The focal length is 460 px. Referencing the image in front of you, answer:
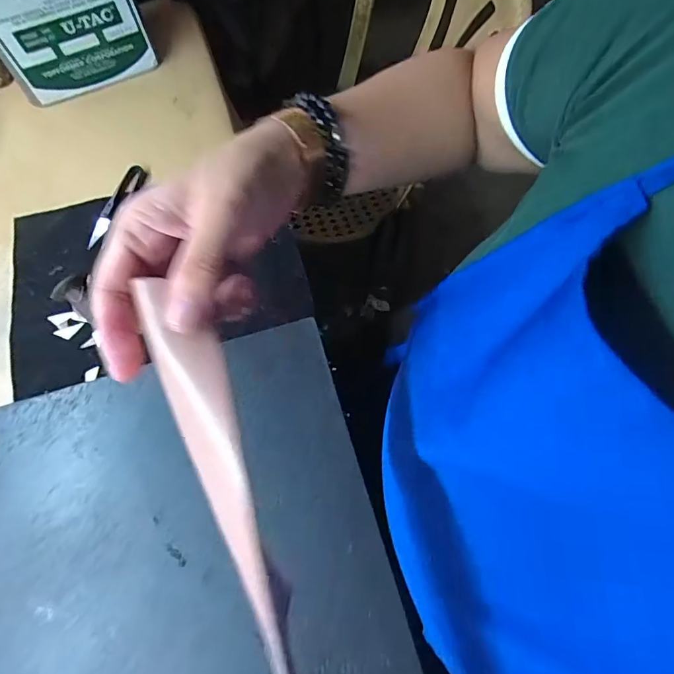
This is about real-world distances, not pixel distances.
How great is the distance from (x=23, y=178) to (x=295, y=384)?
37.5 cm

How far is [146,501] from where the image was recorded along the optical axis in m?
0.364

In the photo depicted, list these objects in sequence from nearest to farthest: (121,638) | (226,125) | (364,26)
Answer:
(121,638) < (226,125) < (364,26)

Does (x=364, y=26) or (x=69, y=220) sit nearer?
(x=69, y=220)

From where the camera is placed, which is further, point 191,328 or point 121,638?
point 121,638

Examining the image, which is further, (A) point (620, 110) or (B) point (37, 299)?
(B) point (37, 299)

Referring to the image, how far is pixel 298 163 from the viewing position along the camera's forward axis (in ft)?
0.832

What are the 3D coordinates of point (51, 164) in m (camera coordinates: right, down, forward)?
(-0.306, -0.187, 0.479)

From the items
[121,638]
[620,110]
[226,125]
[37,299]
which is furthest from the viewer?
[226,125]

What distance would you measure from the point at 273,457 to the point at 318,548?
7.0cm

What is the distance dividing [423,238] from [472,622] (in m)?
1.086

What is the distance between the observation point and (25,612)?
1.118ft

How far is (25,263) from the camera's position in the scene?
44.4 centimetres

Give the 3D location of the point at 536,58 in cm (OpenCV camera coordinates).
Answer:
(10.7, -14.9, 22.3)

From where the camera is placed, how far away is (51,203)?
47.0 centimetres

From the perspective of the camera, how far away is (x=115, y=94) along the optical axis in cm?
51.5

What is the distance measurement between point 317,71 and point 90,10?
3.450ft

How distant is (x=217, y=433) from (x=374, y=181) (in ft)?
0.655

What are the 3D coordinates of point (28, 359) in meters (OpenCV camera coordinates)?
(-0.269, 0.015, 0.416)

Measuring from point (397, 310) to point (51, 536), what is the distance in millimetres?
1096

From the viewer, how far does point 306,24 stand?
1.168 m

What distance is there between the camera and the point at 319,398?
0.382 metres

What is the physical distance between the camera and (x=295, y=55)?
49.95 inches
